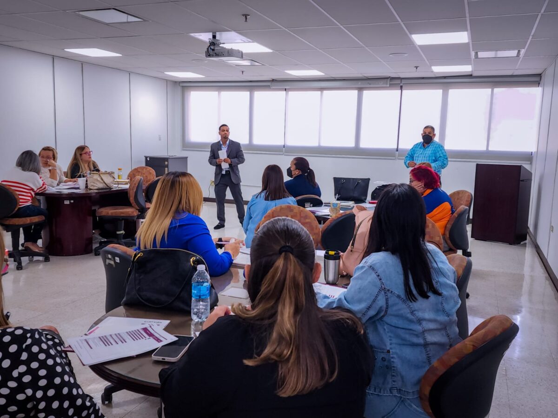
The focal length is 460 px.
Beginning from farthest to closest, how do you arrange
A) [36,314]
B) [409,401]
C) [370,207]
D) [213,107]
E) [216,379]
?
1. [213,107]
2. [370,207]
3. [36,314]
4. [409,401]
5. [216,379]

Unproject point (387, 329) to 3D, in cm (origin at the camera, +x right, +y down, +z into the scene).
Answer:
(38, 42, 160)

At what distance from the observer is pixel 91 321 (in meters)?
3.71

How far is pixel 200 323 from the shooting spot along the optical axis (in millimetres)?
1782

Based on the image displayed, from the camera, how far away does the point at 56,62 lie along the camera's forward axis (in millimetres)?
8008

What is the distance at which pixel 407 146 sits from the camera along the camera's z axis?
9383 mm

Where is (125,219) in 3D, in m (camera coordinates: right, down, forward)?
(-2.13, 0.15, 6.37)

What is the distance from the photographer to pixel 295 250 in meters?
1.23

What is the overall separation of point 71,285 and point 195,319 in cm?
332

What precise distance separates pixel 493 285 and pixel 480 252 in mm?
1650

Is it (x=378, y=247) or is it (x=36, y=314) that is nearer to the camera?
(x=378, y=247)

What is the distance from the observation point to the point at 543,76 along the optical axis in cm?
790

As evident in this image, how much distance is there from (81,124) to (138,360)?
810 centimetres

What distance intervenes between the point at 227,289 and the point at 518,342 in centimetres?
261

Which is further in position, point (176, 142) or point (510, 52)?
point (176, 142)

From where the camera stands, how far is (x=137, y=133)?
10.1m

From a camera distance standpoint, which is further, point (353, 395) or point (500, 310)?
point (500, 310)

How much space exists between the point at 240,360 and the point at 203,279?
0.82 metres

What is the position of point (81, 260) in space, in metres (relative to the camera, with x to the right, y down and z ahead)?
(-2.40, 0.63, 5.59)

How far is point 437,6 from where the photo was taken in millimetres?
4199

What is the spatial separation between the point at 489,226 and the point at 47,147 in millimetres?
6774

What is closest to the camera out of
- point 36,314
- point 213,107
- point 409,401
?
point 409,401

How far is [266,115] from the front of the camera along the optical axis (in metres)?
10.5
